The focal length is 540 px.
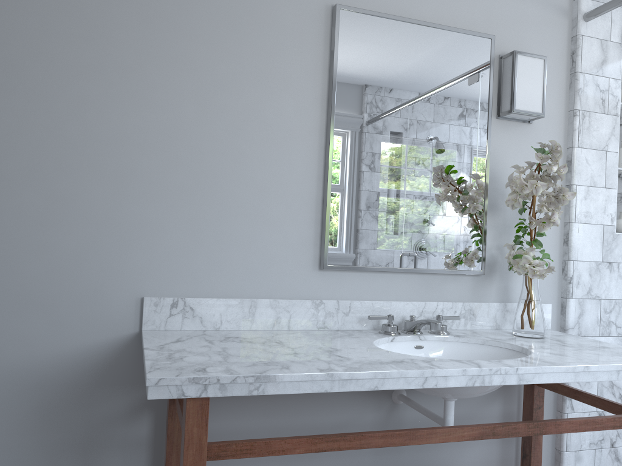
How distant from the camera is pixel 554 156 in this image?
6.00ft

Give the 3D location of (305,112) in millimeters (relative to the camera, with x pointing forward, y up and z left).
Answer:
(1967, 440, 21)

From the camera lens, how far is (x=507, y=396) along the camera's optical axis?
2.24 m

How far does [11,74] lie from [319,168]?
1040mm

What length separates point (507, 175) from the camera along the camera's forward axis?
2.24 m

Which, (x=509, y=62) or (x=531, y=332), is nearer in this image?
(x=531, y=332)

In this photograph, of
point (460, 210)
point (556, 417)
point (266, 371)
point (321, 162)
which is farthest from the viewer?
point (556, 417)

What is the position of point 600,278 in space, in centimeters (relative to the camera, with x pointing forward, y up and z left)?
(470, -40, -253)

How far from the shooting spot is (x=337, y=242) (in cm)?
198

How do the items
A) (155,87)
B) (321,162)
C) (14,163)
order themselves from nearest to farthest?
(14,163), (155,87), (321,162)

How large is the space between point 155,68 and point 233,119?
0.99 feet

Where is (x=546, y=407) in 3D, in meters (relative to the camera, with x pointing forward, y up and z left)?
(2.30, -0.74, -1.01)

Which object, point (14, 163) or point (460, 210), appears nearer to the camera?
point (14, 163)

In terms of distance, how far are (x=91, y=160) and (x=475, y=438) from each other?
144cm

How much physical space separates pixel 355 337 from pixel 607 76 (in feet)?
16.6

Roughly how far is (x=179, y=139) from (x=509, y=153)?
1340mm

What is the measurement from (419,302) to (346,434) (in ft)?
2.67

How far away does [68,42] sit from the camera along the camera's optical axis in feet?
5.64

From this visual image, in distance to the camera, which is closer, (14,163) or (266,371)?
(266,371)

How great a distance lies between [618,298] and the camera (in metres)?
4.53

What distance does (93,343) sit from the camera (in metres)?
1.74

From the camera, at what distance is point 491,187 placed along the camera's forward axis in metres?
2.22

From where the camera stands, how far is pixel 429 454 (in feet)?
6.95
